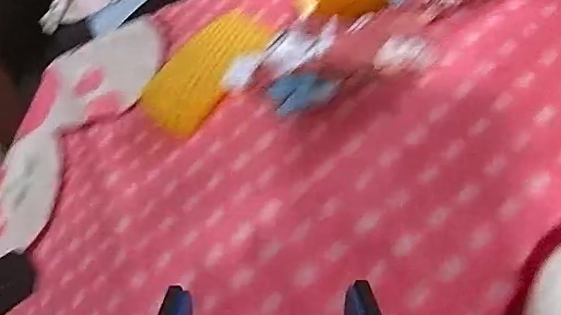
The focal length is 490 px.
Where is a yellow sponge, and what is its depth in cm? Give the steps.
Pixel: (183, 91)
Edge pixels: (157, 124), (247, 17)
Span in pixels = √((247 − 157)² + (124 − 17)²) = 140 px
Actual span ≈ 8.2 cm
Distance = focal length × actual span ÷ span in pixels = 490 × 8.2 ÷ 140 = 28.7 cm
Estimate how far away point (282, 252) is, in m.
0.195
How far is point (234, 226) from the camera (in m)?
0.214
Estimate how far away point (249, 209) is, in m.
0.216
